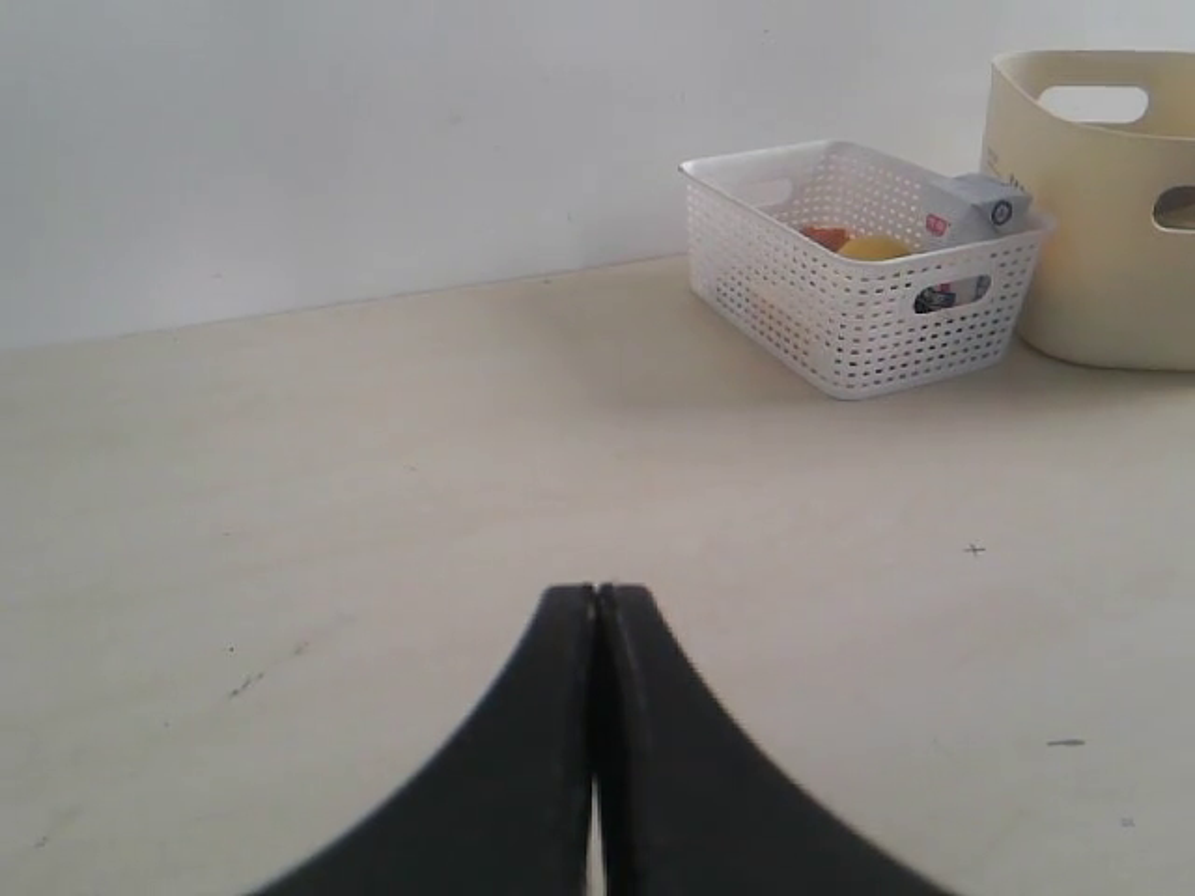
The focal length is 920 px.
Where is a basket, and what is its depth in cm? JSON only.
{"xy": [835, 316], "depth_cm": 51.4}
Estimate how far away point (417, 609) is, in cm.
39.9
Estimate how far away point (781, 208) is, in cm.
70.3
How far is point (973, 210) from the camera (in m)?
0.520
